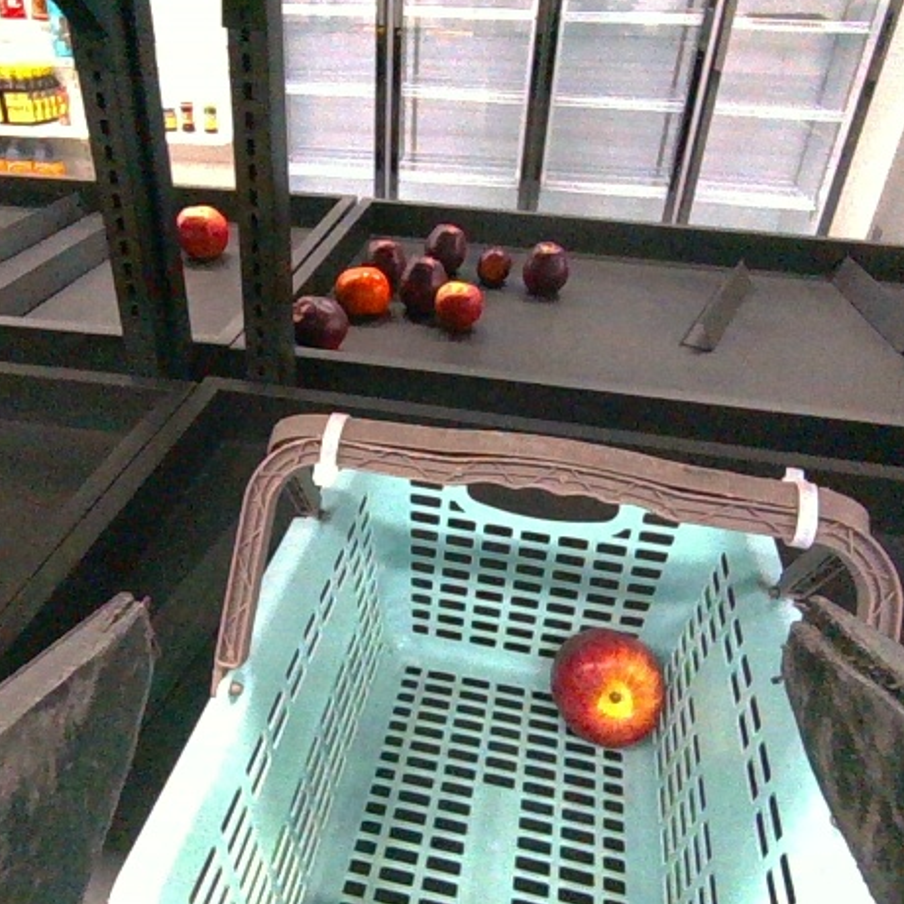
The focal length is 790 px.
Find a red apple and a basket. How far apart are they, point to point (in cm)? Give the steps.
Red apple: at (610, 684), depth ≈ 53.3 cm
Basket: at (354, 759), depth ≈ 54.1 cm
Difference in the image plane ≈ 18.2 cm
Depth difference = 54.1 - 53.3 = 0.8 cm
Total distance = sqrt(difference in the image plane^2 + depth difference^2) = sqrt(18.2^2 + 0.8^2) = 18.2 cm
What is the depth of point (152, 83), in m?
0.802
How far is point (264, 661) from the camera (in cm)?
38.8
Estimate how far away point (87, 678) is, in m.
0.083
